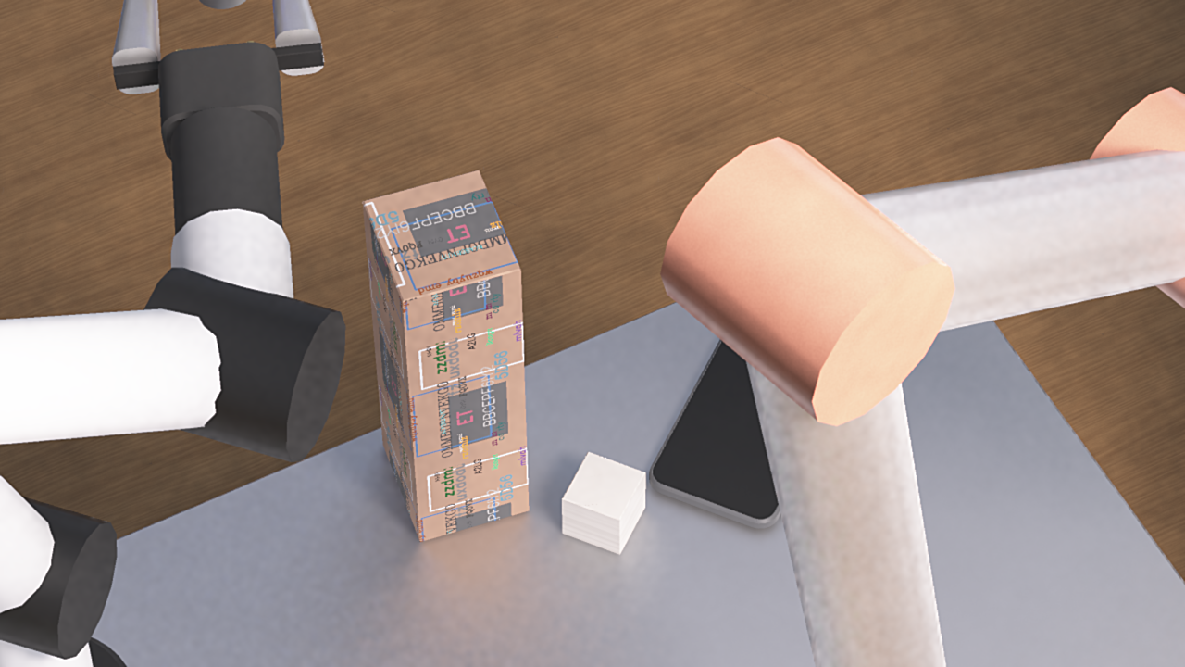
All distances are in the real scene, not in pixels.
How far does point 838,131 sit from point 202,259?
1.480m

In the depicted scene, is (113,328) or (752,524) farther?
(752,524)

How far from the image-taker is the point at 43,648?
6.470ft

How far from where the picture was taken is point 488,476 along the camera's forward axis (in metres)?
2.165

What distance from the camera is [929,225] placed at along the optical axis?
1.440m

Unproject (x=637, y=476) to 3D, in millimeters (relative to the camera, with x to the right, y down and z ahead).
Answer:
(25, 78, 2177)

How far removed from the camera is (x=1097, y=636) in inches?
84.80

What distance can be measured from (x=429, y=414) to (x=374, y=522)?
0.123 metres

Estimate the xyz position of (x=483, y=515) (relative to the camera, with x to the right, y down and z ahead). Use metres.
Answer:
(-0.060, 0.100, 2.193)

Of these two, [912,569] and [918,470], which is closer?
[912,569]

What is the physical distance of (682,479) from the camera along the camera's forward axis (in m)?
2.208

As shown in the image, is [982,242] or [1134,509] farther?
[1134,509]

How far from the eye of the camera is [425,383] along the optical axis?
6.820ft

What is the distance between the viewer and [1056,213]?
4.962 feet

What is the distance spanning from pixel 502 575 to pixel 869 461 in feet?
2.353

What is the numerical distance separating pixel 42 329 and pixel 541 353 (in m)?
1.385

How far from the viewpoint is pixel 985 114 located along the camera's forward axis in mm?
3246
